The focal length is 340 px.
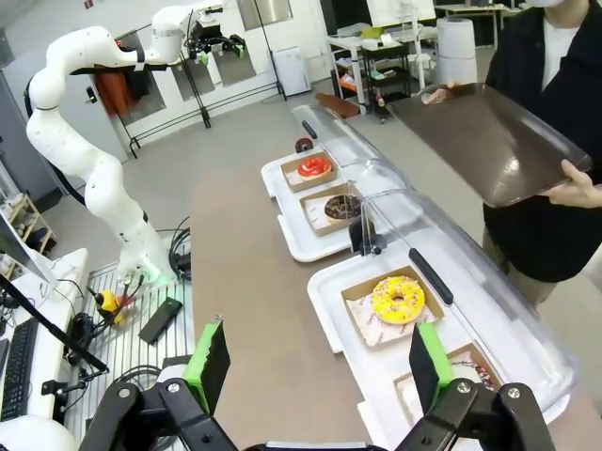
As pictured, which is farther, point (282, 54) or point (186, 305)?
point (282, 54)

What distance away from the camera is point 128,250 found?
946mm

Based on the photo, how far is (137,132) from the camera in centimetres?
398.4

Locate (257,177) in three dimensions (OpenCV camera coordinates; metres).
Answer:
(-0.139, -0.177, 1.050)

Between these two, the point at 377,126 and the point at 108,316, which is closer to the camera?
the point at 108,316

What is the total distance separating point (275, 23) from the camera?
3.63 m

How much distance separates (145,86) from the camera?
3.67 m

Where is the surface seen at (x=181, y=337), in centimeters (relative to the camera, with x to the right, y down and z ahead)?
(-31.9, 27.4, 83.8)

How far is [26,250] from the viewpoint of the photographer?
2.759 feet

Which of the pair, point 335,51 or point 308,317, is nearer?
point 308,317

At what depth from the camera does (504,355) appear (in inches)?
18.31

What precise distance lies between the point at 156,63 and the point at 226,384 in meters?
0.91

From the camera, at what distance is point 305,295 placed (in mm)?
668

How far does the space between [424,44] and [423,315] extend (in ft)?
12.53

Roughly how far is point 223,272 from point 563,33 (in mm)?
839

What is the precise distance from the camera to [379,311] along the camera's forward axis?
22.28 inches

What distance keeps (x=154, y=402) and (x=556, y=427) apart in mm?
552

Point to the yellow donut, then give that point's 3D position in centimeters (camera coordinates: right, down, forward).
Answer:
[396,299], at (17.1, 11.8, 59.5)
